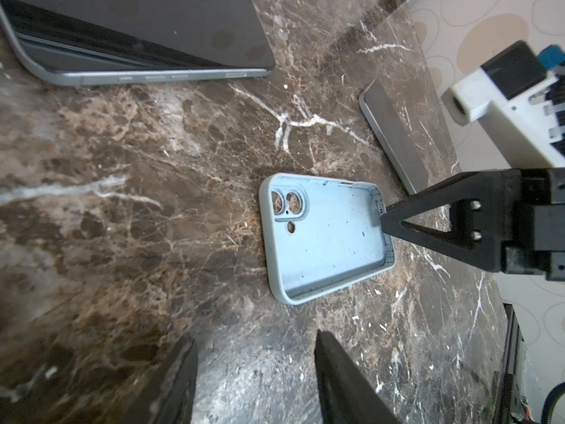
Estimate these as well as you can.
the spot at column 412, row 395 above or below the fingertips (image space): below
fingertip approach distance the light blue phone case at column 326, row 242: 3.4 in
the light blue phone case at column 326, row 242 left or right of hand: right
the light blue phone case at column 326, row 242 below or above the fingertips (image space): above
